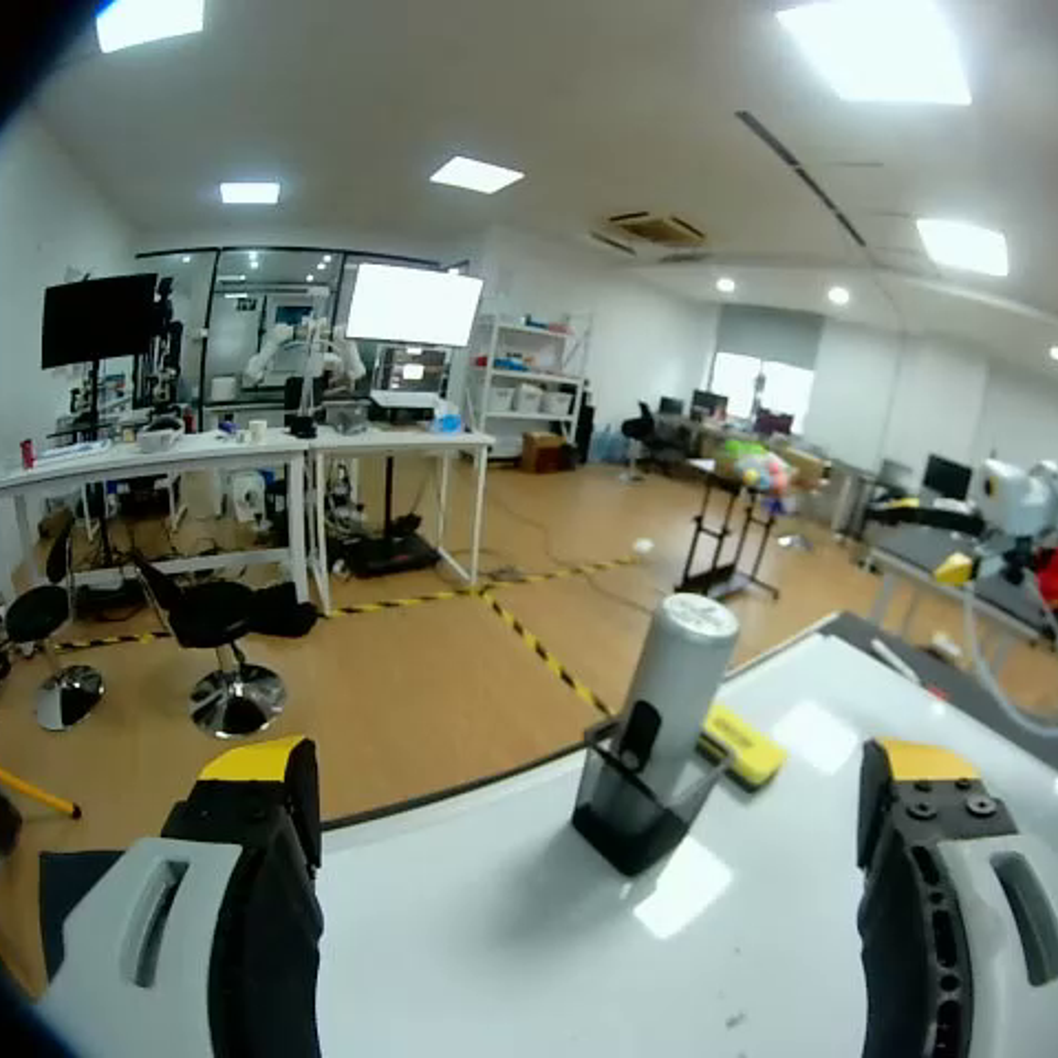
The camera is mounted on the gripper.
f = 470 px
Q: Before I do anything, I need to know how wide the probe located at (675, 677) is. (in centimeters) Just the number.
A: 4.6
